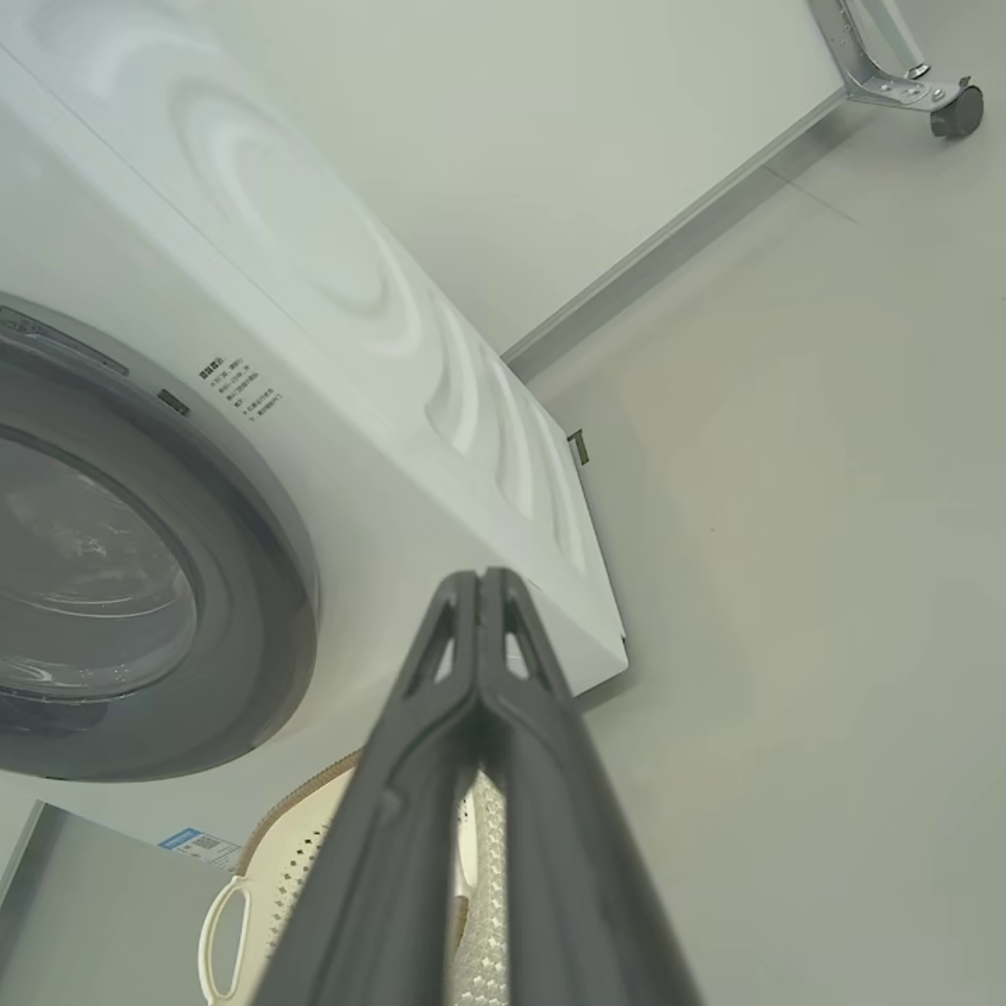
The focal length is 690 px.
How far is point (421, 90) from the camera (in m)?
0.918
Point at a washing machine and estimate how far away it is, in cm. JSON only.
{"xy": [69, 435], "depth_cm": 42.4}
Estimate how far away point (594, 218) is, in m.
1.042
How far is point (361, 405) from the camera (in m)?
0.477
